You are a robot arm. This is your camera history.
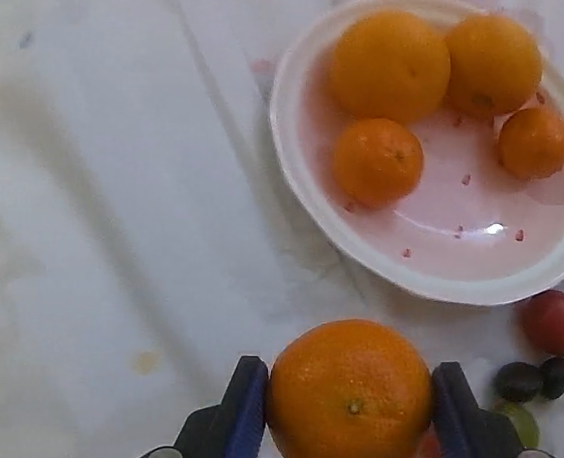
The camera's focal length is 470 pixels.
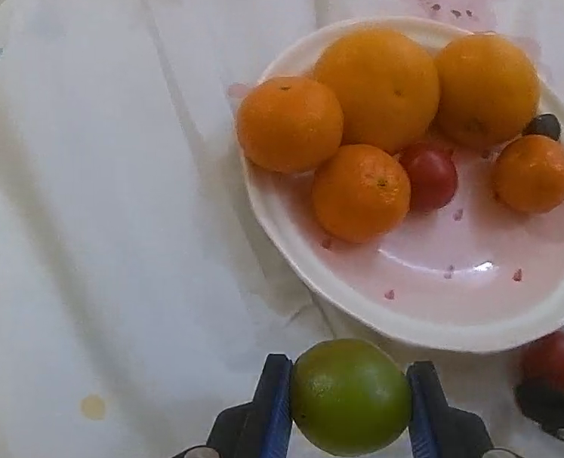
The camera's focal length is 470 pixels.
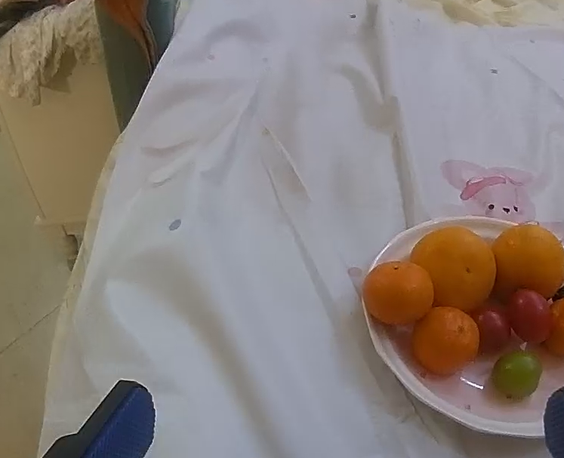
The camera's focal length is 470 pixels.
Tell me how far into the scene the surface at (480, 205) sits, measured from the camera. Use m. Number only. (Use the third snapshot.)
0.396
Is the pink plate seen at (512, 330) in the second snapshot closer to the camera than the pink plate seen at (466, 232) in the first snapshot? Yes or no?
yes
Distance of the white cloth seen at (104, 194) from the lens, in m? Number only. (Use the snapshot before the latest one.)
0.197
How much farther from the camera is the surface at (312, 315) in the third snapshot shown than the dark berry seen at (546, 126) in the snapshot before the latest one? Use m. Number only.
0.083
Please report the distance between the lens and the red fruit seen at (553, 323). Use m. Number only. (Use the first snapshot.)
0.204
